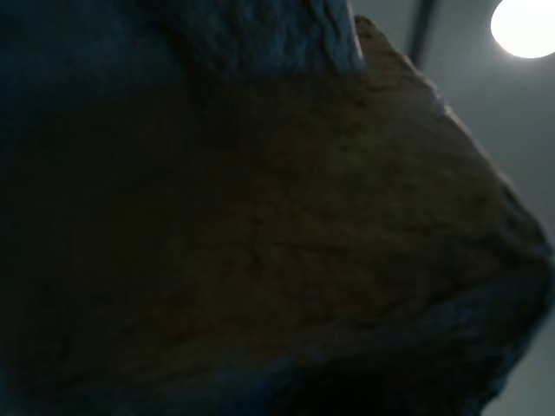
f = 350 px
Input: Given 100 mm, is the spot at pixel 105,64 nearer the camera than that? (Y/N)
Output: Y
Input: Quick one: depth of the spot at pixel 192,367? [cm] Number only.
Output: 7.2
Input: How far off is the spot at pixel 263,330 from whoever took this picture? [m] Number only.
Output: 0.079
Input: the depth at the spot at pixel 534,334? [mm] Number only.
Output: 56
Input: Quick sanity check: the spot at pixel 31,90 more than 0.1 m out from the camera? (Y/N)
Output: N
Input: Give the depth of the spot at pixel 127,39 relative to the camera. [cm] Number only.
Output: 7.4
